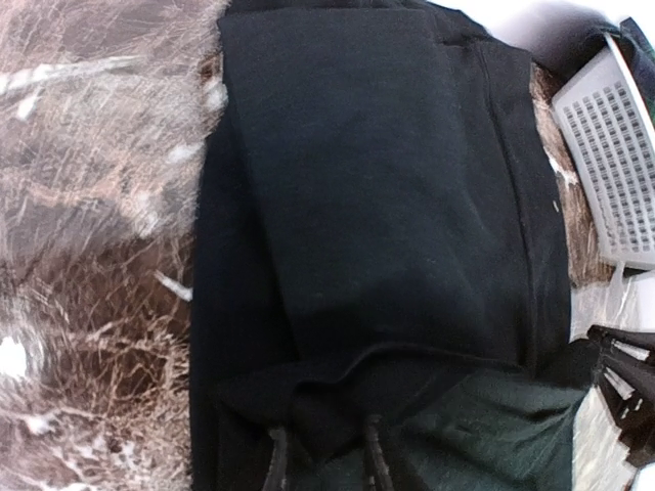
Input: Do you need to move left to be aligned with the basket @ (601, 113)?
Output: No
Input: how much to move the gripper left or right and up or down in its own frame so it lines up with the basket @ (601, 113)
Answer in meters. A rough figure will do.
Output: 0.27 right, then 0.11 up
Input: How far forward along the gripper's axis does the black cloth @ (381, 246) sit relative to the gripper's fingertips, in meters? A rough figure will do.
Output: 0.06
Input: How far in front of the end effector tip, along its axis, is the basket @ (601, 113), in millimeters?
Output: 220
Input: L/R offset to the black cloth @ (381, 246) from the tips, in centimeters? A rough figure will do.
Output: 2 right
